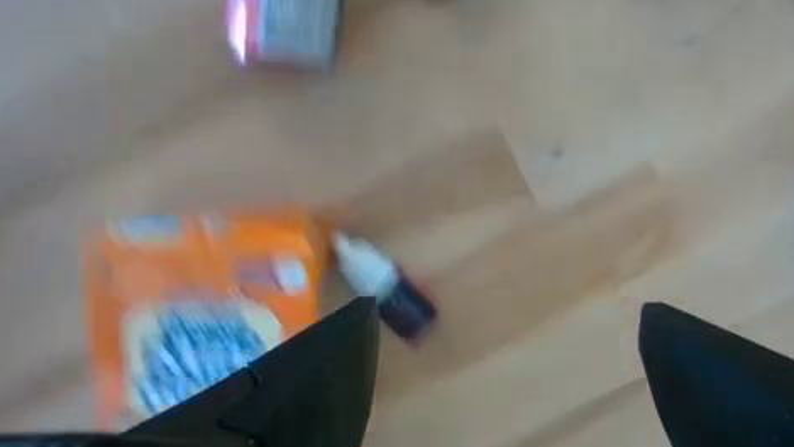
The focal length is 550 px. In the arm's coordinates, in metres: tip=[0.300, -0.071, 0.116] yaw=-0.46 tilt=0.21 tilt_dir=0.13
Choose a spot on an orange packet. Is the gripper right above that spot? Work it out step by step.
Orange packet: at (200, 329)
Spot straight below the gripper: (440, 211)
Error right in the picture ≈ -0.083 m
Error up in the picture ≈ -0.028 m
Picture right, in the arm's axes = (cos(yaw), sin(yaw)) = (cos(-0.46), sin(-0.46)) = (0.896, -0.444)
Picture up, in the arm's axes = (-sin(yaw), cos(yaw)) = (0.444, 0.896)
Move = error right × picture right + error up × picture up = -0.083 × (0.896, -0.444) + (-0.028) × (0.444, 0.896) = (-0.087, 0.012) m
Target = tip + move = (0.300, -0.071) + (-0.087, 0.012) = (0.213, -0.059) m
Length of the move = √((-0.087)² + 0.012²) = 0.088 m
Lined up (within 0.02 m)? 0.088 ≥ 0.02, so no
